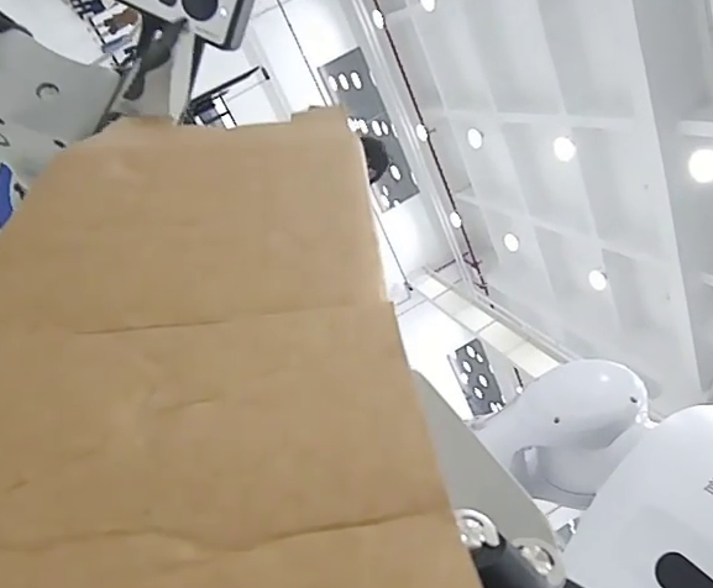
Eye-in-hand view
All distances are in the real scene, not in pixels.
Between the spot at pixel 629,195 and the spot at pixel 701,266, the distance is 1.08 m.
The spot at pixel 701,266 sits 6.11 m from the camera.
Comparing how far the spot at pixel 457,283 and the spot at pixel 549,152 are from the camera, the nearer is the spot at pixel 549,152.
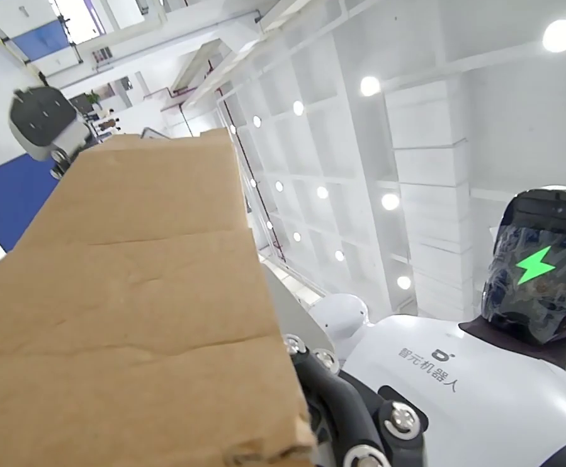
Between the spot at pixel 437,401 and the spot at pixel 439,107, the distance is 6.19 m.
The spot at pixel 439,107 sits 5.51 m from the camera.
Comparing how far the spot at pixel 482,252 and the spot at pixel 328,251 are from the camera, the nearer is the spot at pixel 482,252.
